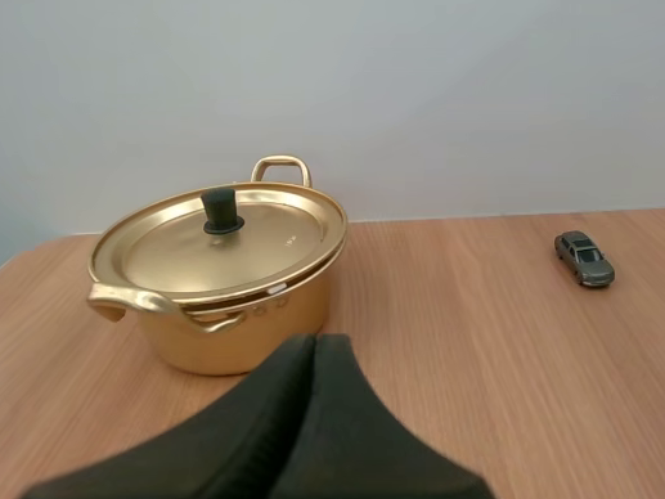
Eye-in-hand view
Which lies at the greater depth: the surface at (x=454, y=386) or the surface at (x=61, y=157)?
The surface at (x=61, y=157).
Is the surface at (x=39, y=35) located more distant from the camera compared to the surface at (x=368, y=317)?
Yep.
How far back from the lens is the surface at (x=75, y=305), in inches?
Approximately 16.7 inches.
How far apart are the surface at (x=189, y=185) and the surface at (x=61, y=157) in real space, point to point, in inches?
Approximately 4.8 inches.
